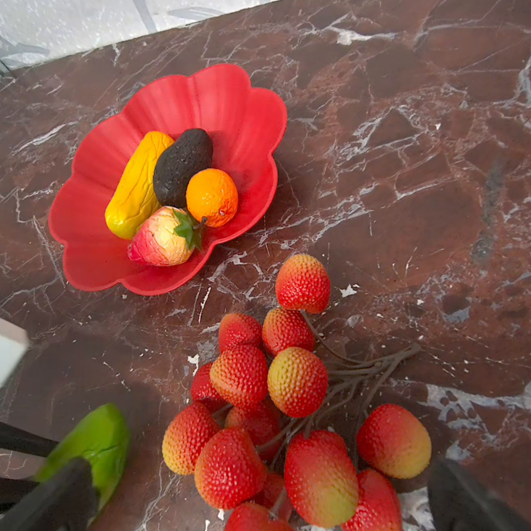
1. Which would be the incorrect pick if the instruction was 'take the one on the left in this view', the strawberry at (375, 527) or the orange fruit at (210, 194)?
The strawberry
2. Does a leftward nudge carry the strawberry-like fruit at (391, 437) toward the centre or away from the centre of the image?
Toward the centre
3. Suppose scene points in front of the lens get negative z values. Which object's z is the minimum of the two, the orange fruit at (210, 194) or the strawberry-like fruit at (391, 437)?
The orange fruit
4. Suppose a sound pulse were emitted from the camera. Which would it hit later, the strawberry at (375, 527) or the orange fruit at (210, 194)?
The orange fruit
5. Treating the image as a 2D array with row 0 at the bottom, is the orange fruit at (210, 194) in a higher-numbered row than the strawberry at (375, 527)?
Yes
